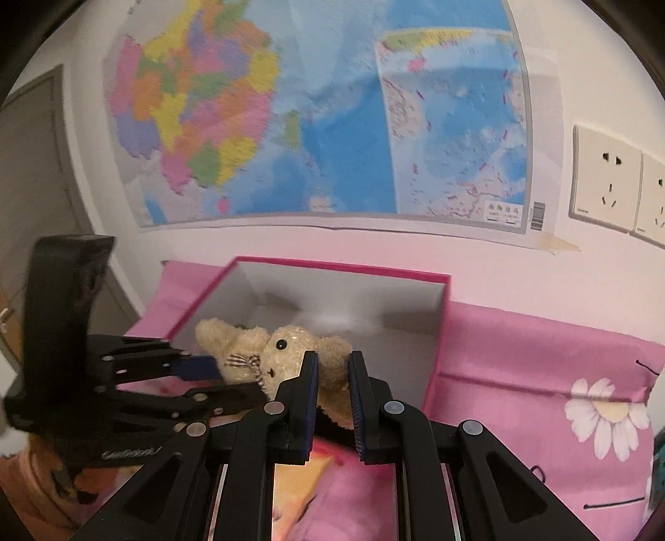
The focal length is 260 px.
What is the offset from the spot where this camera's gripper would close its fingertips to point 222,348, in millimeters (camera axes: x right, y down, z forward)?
(-80, 2, 36)

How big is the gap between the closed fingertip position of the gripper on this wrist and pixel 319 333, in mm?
208

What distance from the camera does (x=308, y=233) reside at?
32.3 cm

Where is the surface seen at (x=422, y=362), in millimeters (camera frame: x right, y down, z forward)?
(99, 77, 267)

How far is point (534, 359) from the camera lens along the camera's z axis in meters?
0.222

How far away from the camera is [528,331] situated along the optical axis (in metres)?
0.223

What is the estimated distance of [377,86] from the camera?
0.567ft

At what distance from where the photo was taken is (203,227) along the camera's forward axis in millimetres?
428

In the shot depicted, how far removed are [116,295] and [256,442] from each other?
159.1cm

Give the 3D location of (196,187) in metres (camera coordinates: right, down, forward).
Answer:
(-0.236, -0.181, 0.368)

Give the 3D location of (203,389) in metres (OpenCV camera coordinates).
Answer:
(-0.075, 0.055, 0.126)

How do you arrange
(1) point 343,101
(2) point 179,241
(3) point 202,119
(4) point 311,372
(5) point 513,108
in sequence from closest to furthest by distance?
(4) point 311,372 → (5) point 513,108 → (1) point 343,101 → (3) point 202,119 → (2) point 179,241

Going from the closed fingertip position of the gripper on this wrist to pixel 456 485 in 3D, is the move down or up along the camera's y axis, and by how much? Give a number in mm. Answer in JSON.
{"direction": "down", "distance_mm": 18}

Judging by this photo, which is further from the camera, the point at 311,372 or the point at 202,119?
the point at 202,119

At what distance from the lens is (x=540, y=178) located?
0.152 m

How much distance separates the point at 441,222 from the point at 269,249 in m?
0.251

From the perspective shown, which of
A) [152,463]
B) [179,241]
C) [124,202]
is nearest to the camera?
[152,463]

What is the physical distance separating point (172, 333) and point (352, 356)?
0.820 ft

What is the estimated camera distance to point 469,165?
7.21 inches

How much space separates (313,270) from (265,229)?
115 millimetres

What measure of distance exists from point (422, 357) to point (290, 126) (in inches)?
11.62

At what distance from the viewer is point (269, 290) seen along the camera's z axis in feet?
1.204

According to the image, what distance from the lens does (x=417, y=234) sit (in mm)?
253

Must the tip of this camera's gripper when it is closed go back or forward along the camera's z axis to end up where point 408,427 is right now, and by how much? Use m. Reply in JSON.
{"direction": "back", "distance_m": 0.061}

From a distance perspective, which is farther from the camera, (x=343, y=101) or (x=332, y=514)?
(x=343, y=101)

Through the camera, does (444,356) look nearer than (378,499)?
No

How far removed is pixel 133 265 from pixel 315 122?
1103mm
